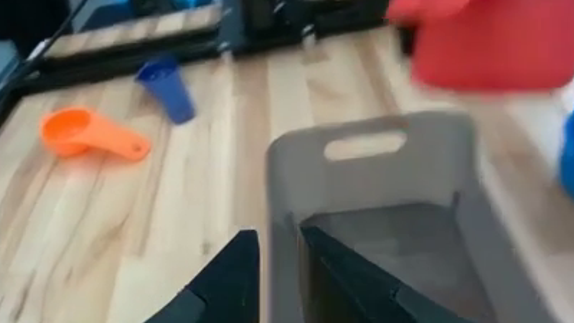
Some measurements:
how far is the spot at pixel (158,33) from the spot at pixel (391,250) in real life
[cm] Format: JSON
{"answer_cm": 48.9}

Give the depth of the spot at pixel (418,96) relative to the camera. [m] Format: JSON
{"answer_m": 0.489}

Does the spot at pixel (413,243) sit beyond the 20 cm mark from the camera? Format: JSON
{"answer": true}

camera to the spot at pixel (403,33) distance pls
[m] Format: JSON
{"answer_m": 0.237}

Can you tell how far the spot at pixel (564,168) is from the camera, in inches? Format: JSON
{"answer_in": 14.0}

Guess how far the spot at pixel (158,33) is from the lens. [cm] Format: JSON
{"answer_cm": 67.2}

